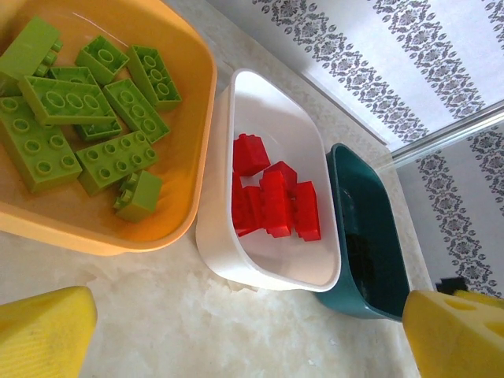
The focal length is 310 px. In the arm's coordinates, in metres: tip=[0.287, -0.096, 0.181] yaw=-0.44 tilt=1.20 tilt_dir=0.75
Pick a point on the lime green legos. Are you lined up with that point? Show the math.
Lime green legos: pixel (70, 119)
Spot straight below the gripper: (65, 350)
Error right in the picture ≈ -0.054 m
Error up in the picture ≈ 0.138 m
Picture right, in the arm's axes = (cos(yaw), sin(yaw)) = (cos(-0.44), sin(-0.44)) = (0.905, -0.426)
Picture up, in the arm's axes = (-sin(yaw), cos(yaw)) = (0.426, 0.905)
Move = error right * picture right + error up * picture up = -0.054 * (0.905, -0.426) + 0.138 * (0.426, 0.905) = (0.010, 0.148) m
New position = tip + move = (0.287, -0.096) + (0.010, 0.148) = (0.297, 0.052) m
Length of the move = sqrt(0.010^2 + 0.148^2) = 0.148 m
Lined up (within 0.02 m)? 0.148 >= 0.02, so no
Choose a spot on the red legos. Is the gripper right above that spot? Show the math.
Red legos: pixel (276, 204)
Spot straight below the gripper: (65, 350)
Error right in the picture ≈ 0.141 m
Error up in the picture ≈ 0.144 m
Picture right, in the arm's axes = (cos(yaw), sin(yaw)) = (cos(-0.44), sin(-0.44)) = (0.905, -0.426)
Picture up, in the arm's axes = (-sin(yaw), cos(yaw)) = (0.426, 0.905)
Move = error right * picture right + error up * picture up = 0.141 * (0.905, -0.426) + 0.144 * (0.426, 0.905) = (0.189, 0.070) m
New position = tip + move = (0.287, -0.096) + (0.189, 0.070) = (0.476, -0.026) m
Length of the move = sqrt(0.189^2 + 0.070^2) = 0.202 m
Lined up (within 0.02 m)? 0.202 >= 0.02, so no
